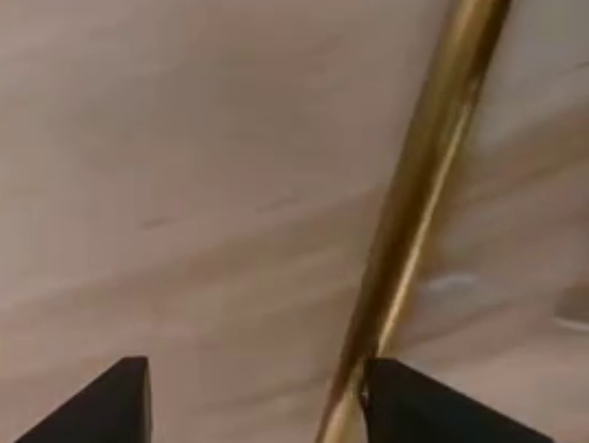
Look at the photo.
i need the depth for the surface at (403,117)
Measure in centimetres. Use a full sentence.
The distance from the camera to the surface at (403,117) is 11.3 centimetres.
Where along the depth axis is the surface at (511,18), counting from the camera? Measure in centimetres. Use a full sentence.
Relative to the camera, the surface at (511,18) sits at a depth of 10.9 centimetres.
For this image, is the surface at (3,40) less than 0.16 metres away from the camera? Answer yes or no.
Yes.
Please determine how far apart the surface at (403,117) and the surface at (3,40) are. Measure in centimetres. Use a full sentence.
The vector from the surface at (403,117) to the surface at (3,40) has a length of 6.3 centimetres.
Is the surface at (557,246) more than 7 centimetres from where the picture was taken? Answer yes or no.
Yes.
